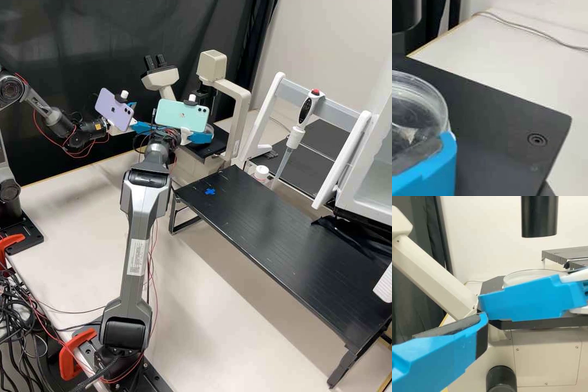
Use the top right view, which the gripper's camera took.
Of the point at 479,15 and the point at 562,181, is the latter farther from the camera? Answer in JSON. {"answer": false}
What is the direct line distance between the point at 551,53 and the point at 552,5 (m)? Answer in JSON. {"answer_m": 0.171}
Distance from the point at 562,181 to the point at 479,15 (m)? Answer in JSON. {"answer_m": 0.524}
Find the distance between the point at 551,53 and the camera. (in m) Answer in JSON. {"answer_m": 0.719}
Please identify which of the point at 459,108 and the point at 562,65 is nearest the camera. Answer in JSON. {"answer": "point at 459,108"}
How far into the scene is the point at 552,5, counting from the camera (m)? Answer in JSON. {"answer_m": 0.834}
